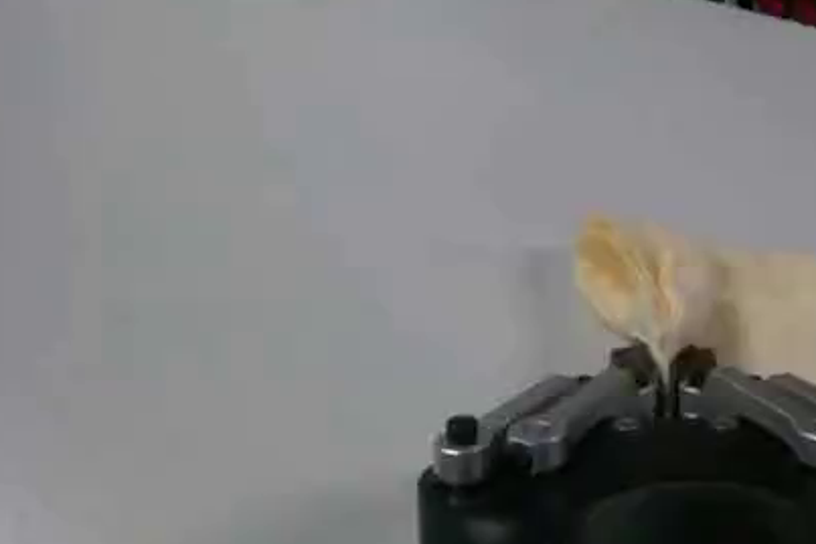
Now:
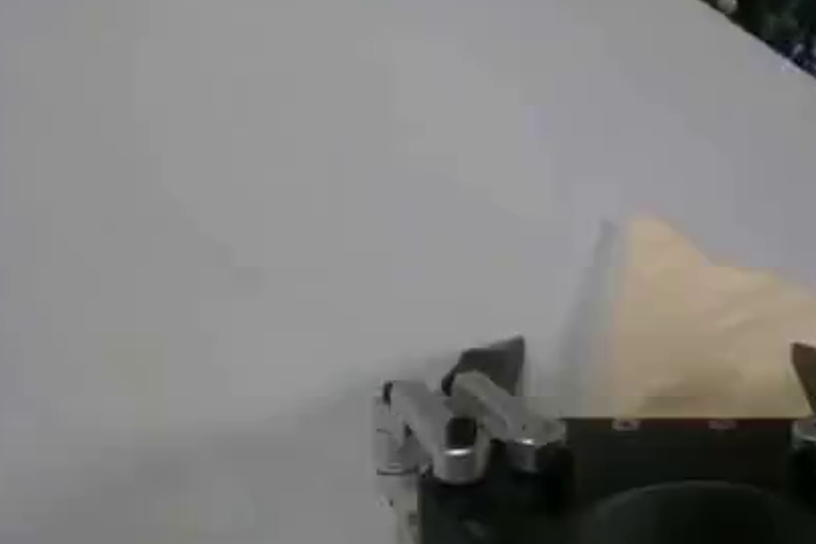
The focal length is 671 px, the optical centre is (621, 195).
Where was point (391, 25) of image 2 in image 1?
[538, 99]
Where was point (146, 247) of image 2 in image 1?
[392, 252]
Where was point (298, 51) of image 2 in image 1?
[473, 127]
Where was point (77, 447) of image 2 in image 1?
[369, 363]
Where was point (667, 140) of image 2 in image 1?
[795, 135]
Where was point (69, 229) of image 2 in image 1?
[346, 247]
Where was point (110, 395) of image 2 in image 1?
[383, 334]
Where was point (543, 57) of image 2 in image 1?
[667, 97]
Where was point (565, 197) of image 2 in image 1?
[703, 188]
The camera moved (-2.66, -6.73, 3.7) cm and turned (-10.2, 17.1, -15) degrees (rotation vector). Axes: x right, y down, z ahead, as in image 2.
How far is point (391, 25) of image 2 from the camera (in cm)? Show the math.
Same point in image 1: (538, 99)
Lens distortion: small
Corrected for the turn = (538, 99) rotated by (10.2, -17.1, 15) degrees = (362, -90)
Parallax in y = -90 − 25 = -115 px
Pixels from centre = -90 − 195 = -285 px
Depth = (focal length × move down − pixels from centre × move ahead) / parallax = (671 × (-6.73) − (-285) × 3.7) / (-115) = (-4515.83 − (-1054.5)) / (-115) = -3461.33 / (-115) = 30.1 cm
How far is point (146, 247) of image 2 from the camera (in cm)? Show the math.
Same point in image 1: (392, 252)
Lens distortion: small
Corrected for the turn = (392, 252) rotated by (10.2, -17.1, 15) degrees = (141, 30)
Parallax in y = 30 − 247 = -217 px
Pixels from centre = 30 − 195 = -165 px
Depth = (focal length × move down − pixels from centre × move ahead) / parallax = (671 × (-6.73) − (-165) × 3.7) / (-217) = (-4515.83 − (-610.5)) / (-217) = -3905.33 / (-217) = 18.0 cm
